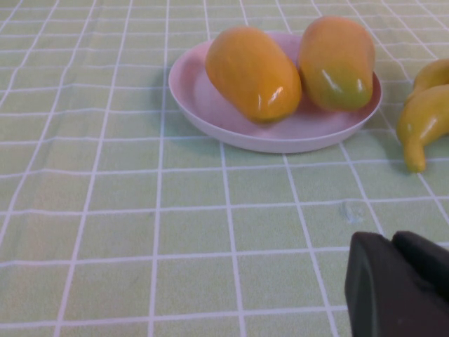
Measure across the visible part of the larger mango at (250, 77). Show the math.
Real span ≈ 6.2 cm
Endpoints: (228, 100), (280, 48)
Span in pixels = sqrt((280 - 228)^2 + (100 - 48)^2) = 74 px
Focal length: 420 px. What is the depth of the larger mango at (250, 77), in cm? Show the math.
Distance from the camera = focal length * real span / span in pixels = 420 * 6.2 / 74 = 35.2 cm
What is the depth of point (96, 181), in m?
0.307
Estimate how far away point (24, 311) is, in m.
0.231
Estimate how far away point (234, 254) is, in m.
0.260
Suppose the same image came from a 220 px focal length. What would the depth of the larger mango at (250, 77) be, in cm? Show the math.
Distance from the camera = focal length * real span / span in pixels = 220 * 6.2 / 74 = 18.4 cm
